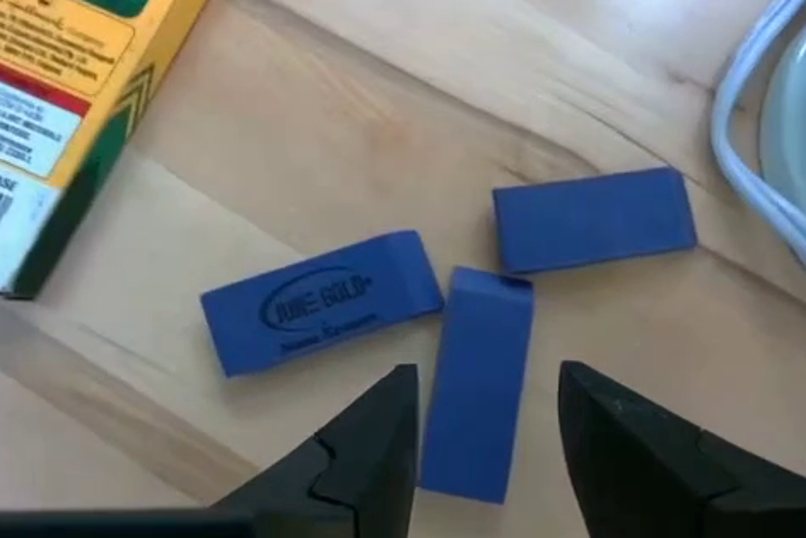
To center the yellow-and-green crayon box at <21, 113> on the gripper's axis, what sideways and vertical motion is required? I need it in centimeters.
left 10.3 / up 5.1
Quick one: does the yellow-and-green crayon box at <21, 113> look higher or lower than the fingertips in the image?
higher
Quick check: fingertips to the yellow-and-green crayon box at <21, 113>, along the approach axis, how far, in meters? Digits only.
0.030
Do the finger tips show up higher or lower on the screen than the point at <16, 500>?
higher
